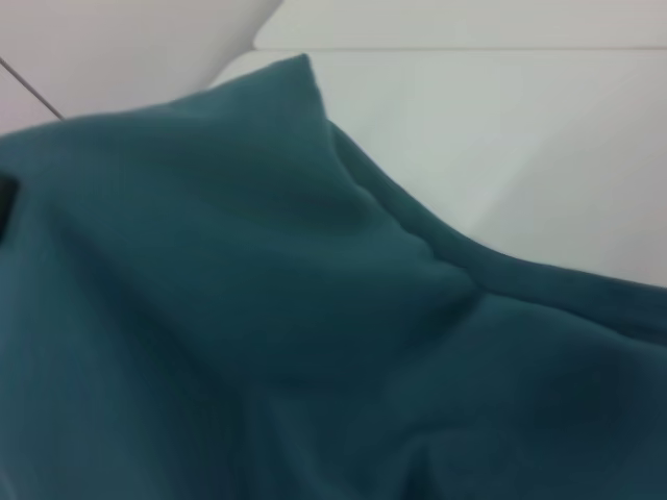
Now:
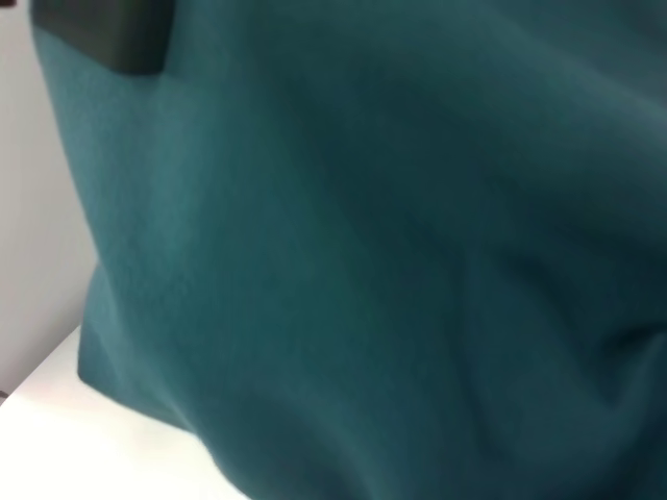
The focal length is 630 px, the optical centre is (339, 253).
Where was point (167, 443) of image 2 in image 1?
out of view
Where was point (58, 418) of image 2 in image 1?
out of view
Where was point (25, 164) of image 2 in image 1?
out of view
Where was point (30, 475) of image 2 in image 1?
out of view
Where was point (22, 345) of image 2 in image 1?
out of view
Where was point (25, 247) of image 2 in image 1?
out of view
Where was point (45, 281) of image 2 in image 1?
out of view
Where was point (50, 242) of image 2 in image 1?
out of view
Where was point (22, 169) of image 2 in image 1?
out of view
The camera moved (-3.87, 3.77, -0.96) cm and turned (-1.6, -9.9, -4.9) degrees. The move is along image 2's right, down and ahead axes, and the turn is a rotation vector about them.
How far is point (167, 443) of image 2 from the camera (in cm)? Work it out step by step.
In image 1: out of view, so can't triangulate
Depth: about 42.3 cm
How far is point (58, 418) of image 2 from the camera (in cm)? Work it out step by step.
In image 1: out of view, so can't triangulate
Depth: about 52.9 cm
